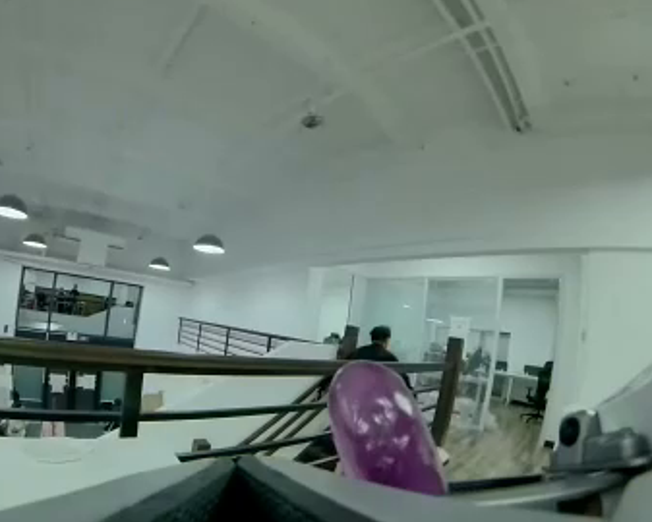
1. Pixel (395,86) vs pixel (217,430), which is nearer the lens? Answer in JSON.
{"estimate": "pixel (217,430)"}
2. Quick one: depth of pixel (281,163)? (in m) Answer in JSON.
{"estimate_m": 4.24}
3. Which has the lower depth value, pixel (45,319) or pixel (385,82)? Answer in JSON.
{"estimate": "pixel (385,82)"}
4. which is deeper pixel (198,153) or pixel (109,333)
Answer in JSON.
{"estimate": "pixel (109,333)"}
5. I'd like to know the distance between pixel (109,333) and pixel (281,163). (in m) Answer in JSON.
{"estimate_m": 5.03}
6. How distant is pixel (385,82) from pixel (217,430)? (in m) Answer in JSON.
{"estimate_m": 3.98}
